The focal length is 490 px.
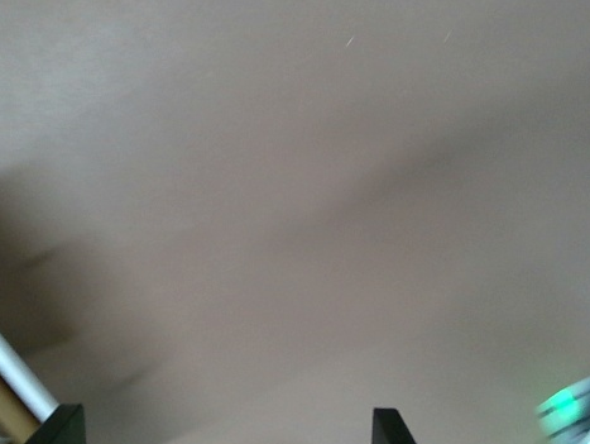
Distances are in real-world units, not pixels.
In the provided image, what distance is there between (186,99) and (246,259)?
170 mm

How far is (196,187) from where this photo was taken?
0.479 m

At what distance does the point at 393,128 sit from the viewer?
48.3cm

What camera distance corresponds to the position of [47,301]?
0.497m

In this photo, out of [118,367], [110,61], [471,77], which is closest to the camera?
[110,61]

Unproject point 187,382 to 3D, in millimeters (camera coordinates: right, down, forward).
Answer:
(-123, 183, 544)

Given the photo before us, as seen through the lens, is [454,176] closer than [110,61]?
No

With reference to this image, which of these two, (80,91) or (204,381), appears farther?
(204,381)

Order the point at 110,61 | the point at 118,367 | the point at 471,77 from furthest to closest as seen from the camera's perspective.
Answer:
the point at 118,367 > the point at 471,77 > the point at 110,61

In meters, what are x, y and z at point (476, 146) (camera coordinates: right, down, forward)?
(0.179, -0.075, 0.498)

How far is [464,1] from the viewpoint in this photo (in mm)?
455

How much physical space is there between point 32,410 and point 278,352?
256mm

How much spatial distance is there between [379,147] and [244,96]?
0.459 feet

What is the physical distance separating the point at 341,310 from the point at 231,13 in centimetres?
31.8

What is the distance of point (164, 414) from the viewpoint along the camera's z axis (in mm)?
554

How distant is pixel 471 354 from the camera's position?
1.877 ft

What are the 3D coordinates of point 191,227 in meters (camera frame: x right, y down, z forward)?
(-0.105, 0.005, 0.490)

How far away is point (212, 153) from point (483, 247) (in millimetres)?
301

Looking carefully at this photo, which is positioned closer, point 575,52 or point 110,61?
point 110,61

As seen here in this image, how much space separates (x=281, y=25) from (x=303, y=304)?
27.9 cm

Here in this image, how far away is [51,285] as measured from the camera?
1.615 feet

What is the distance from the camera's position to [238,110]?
46.2cm

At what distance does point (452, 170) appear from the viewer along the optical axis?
50.2cm
